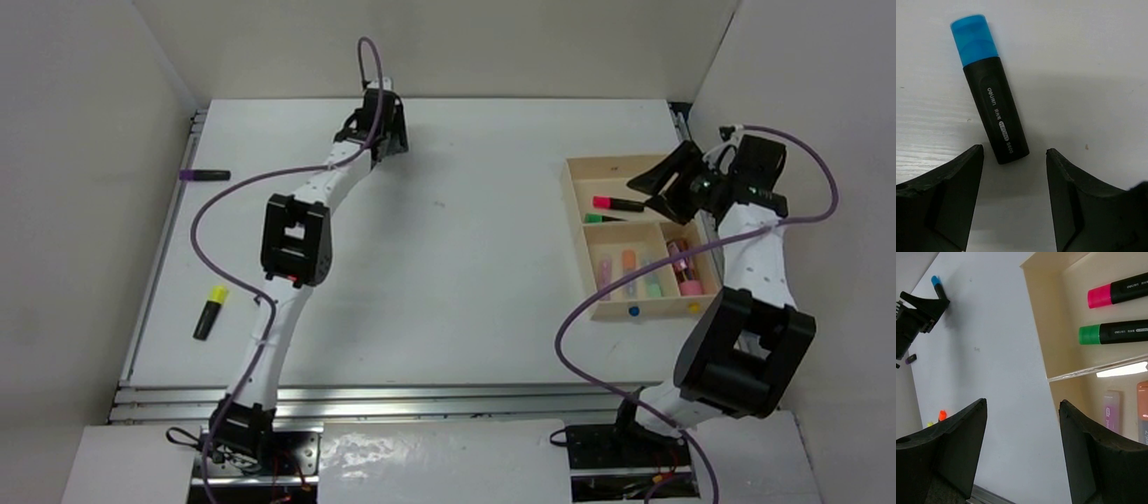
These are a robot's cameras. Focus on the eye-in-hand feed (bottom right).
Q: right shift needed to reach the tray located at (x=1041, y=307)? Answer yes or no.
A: Yes
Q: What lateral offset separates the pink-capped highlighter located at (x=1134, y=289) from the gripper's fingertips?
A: 13 centimeters to the right
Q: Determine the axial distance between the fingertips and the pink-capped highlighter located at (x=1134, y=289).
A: Around 15 centimeters
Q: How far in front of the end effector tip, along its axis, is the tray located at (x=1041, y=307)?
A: Around 18 centimeters
